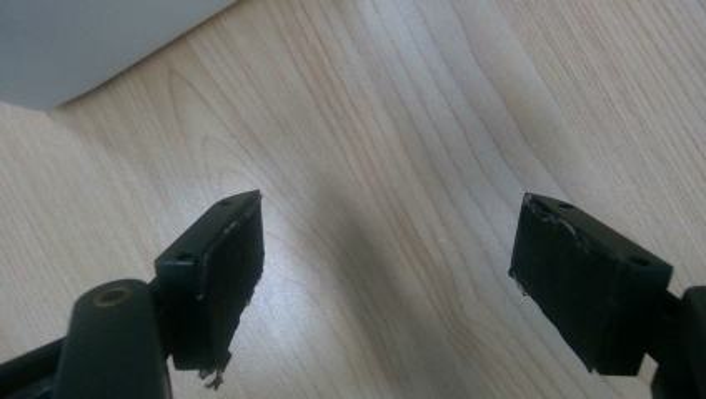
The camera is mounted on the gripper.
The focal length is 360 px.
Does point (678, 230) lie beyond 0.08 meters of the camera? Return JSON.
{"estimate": true}
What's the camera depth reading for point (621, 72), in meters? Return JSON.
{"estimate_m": 0.147}
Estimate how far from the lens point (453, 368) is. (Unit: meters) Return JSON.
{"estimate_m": 0.144}
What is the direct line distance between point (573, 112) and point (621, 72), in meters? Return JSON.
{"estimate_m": 0.026}
